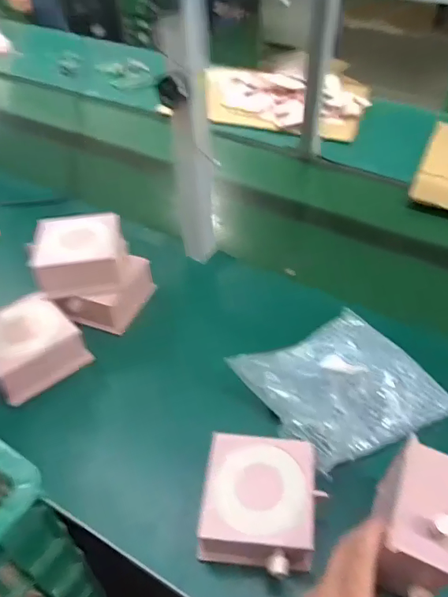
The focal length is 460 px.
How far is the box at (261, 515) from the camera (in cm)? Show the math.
Edge pixels: (275, 438), (275, 577)
Real span ≈ 13.7 cm
Apparent span = 577 − 438 = 139 px
Depth = focal length × real span ÷ apparent span = 460 × 13.7 ÷ 139 = 45.3 cm
